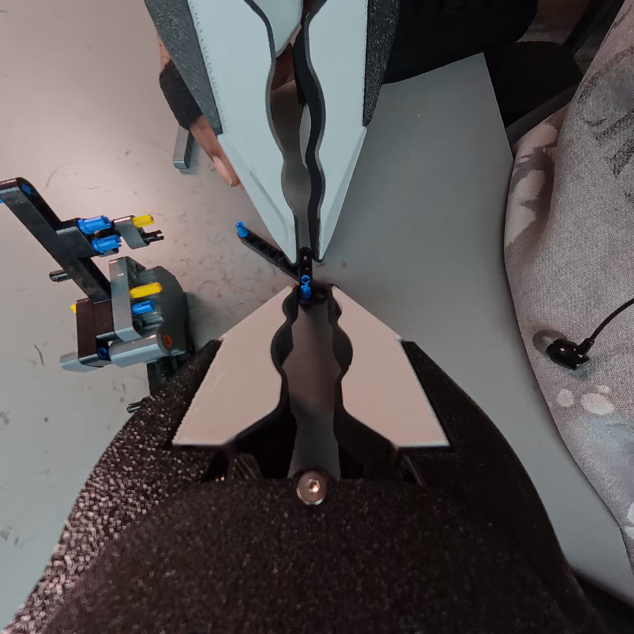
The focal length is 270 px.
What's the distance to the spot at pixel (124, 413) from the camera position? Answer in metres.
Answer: approx. 0.145 m
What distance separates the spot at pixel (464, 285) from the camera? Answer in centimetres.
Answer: approx. 16.2 cm
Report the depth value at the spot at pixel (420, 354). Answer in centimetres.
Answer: approx. 9.0 cm
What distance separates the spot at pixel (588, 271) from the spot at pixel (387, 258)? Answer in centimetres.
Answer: approx. 9.3 cm
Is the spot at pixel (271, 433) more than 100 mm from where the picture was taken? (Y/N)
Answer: N
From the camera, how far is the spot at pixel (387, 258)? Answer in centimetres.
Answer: approx. 16.7 cm
